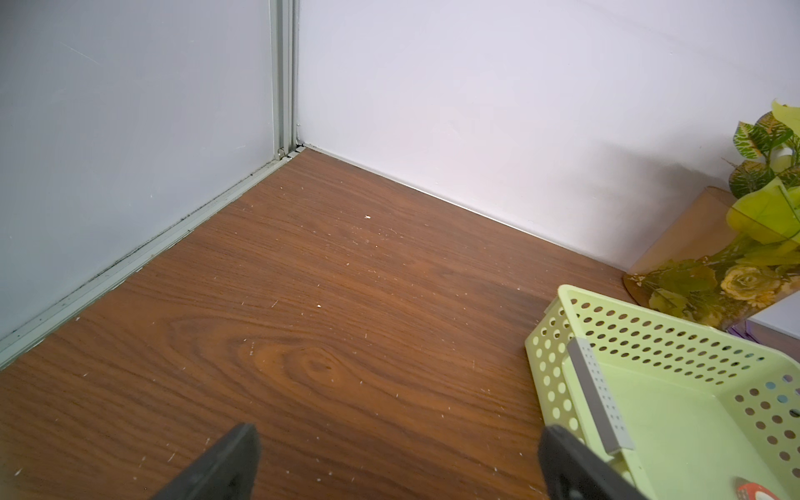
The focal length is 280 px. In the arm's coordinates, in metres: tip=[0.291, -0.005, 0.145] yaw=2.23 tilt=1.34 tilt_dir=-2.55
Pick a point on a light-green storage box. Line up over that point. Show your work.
Light-green storage box: at (558, 368)
Where the gripper would land: below the image
Offset right in the image ≈ 0.172 m
Offset up in the image ≈ 0.098 m
Image right, in the arm's axes = (cos(yaw), sin(yaw)) = (cos(2.23), sin(2.23)) = (-0.612, 0.790)
Image up, in the arm's axes = (-sin(yaw), cos(yaw)) = (-0.790, -0.612)
Move = offset right × image right + offset up × image up = 0.172 × (-0.612, 0.790) + 0.098 × (-0.790, -0.612) = (-0.183, 0.076) m
Goal = tip + move = (0.291, -0.005) + (-0.183, 0.076) = (0.108, 0.071) m
Distance to move = √((-0.183)² + 0.076²) = 0.198 m
Already lined up (within 0.02 m)? 0.198 ≥ 0.02, so no
